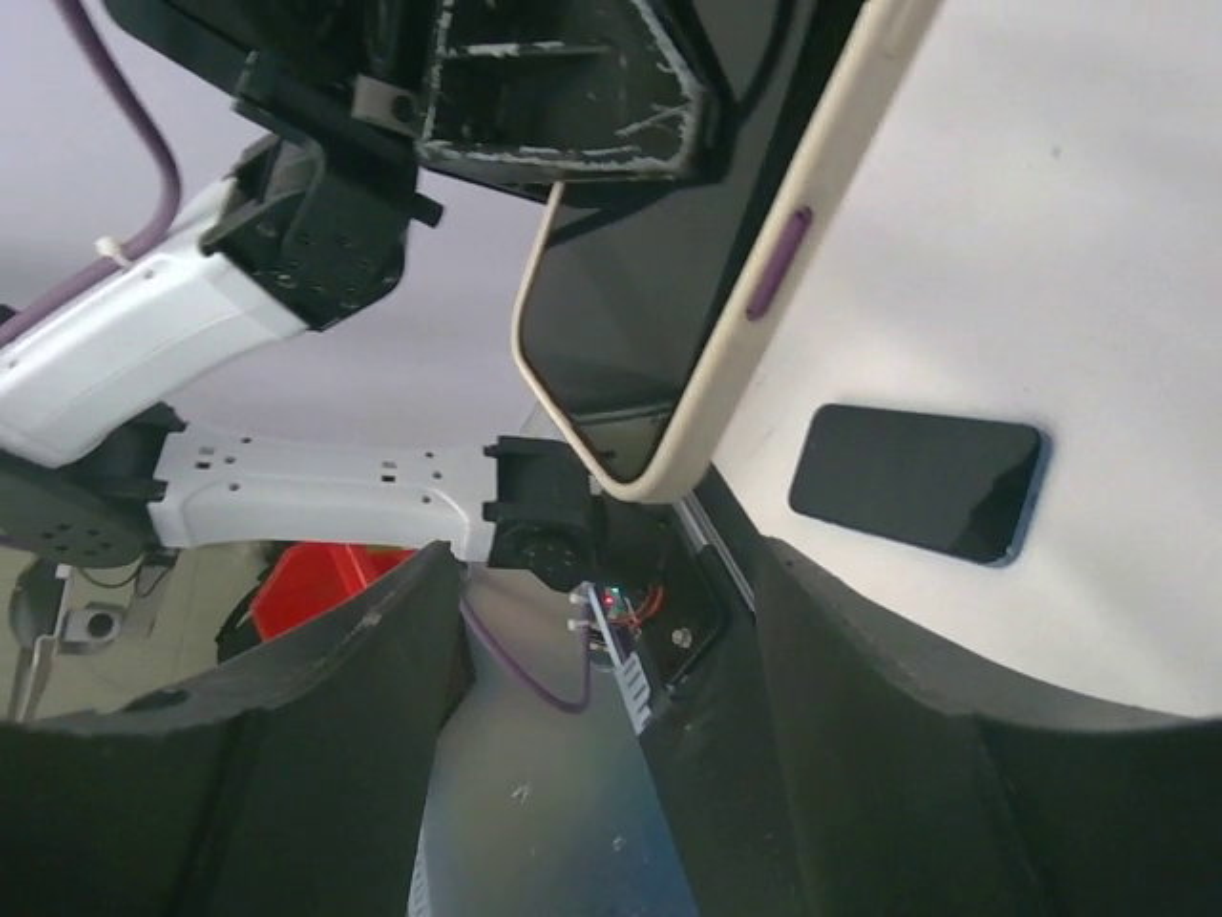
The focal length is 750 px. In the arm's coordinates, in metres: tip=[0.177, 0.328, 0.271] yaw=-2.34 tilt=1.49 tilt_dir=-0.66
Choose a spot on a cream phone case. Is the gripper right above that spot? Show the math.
Cream phone case: pixel (888, 29)
Where the gripper would land: (1157, 726)
Error right in the image ≈ 0.090 m (measured parallel to the ground, though from here the point appears left of the landing spot)
Error up in the image ≈ 0.040 m
Image right, in the arm's axes = (cos(yaw), sin(yaw)) = (cos(-2.34), sin(-2.34)) = (-0.696, -0.718)
Image up, in the arm's axes = (-sin(yaw), cos(yaw)) = (0.718, -0.696)
Move = error right * image right + error up * image up = 0.090 * (-0.696, -0.718) + 0.040 * (0.718, -0.696) = (-0.034, -0.092) m
Goal = tip + move = (0.177, 0.328) + (-0.034, -0.092) = (0.143, 0.236) m
Length of the move = sqrt((-0.034)^2 + (-0.092)^2) = 0.098 m
Lined up (within 0.02 m)? 0.098 >= 0.02, so no
